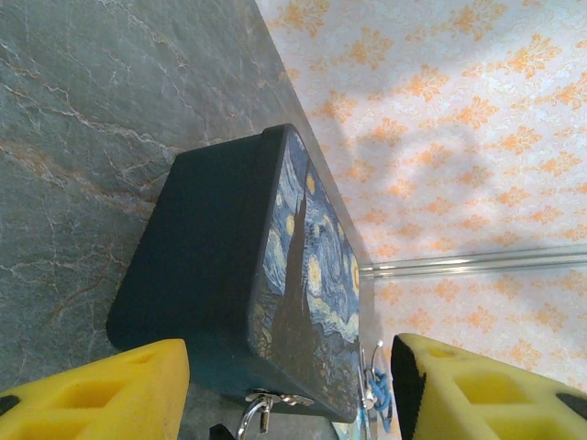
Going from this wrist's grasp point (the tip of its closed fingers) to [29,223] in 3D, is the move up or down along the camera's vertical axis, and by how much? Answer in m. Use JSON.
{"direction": "up", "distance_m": 0.034}

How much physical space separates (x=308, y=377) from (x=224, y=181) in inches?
4.11

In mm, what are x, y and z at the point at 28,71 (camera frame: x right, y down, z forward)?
(-104, -60, 143)

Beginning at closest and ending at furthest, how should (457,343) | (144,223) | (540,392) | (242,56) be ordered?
1. (540,392)
2. (144,223)
3. (242,56)
4. (457,343)

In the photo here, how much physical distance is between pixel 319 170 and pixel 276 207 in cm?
37.9

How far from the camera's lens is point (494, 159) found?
0.584m

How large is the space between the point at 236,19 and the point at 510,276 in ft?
2.528

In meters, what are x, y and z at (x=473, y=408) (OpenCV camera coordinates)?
(0.030, 0.030, 0.058)

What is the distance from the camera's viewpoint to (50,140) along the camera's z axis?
0.483 ft

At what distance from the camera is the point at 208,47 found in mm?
274

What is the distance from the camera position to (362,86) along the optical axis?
1.628ft

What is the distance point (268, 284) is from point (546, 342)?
0.782m

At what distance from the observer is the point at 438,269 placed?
0.837 m

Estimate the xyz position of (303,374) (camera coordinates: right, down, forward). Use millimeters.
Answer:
(7, 72, 168)

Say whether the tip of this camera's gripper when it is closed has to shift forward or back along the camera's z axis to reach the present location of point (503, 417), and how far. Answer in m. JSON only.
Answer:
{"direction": "back", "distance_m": 0.037}

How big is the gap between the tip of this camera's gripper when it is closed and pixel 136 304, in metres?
0.091

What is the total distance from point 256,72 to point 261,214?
0.797 feet

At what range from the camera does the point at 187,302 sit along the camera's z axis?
14.4 cm

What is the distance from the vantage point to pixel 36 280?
135mm

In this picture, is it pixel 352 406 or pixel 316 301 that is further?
pixel 352 406

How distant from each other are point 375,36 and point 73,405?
0.475m

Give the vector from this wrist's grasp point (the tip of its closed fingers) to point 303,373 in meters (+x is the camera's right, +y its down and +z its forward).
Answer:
(0.005, 0.037, 0.074)

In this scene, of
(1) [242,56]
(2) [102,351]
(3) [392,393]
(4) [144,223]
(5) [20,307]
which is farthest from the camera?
(3) [392,393]

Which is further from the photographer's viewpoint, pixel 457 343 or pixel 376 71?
pixel 457 343

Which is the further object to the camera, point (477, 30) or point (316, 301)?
point (477, 30)

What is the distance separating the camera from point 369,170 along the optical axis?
63.2cm

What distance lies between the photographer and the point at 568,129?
522mm
